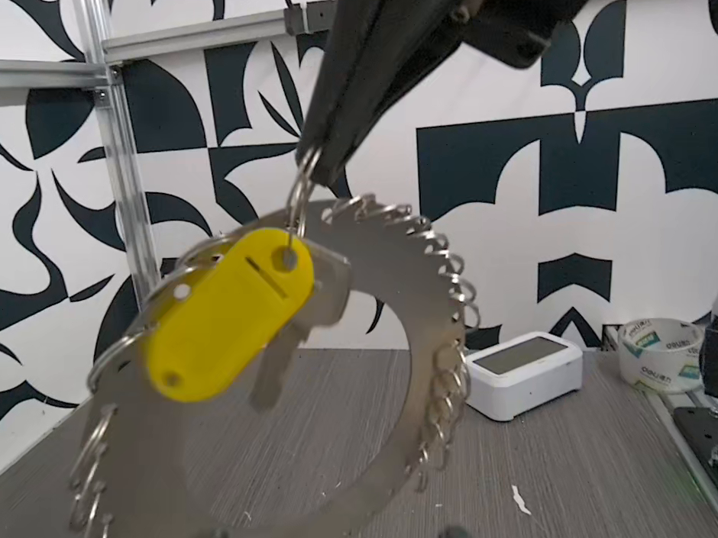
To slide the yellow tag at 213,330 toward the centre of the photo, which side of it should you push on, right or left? Left.
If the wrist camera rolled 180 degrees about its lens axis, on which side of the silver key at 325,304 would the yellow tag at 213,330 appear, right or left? Right.
